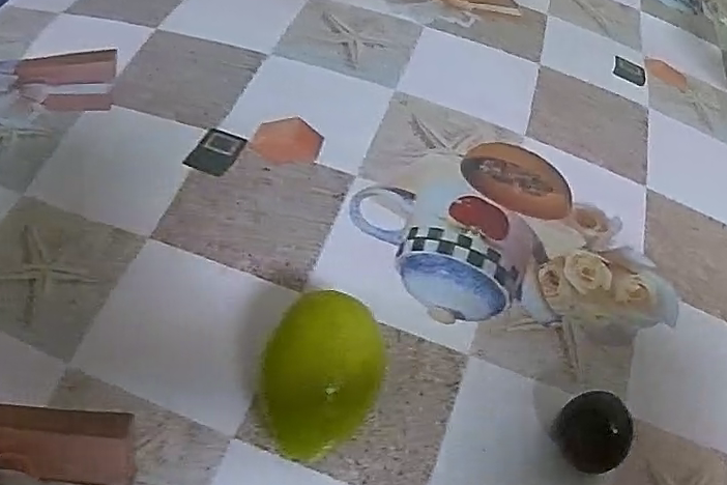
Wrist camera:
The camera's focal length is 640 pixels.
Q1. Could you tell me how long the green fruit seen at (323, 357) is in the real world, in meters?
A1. 0.053 meters

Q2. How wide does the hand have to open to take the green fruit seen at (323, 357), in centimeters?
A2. 3.7 centimeters

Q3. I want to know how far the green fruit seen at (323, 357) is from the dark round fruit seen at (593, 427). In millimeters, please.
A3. 95 millimeters

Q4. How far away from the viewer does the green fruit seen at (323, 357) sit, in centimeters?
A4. 19.1 centimeters

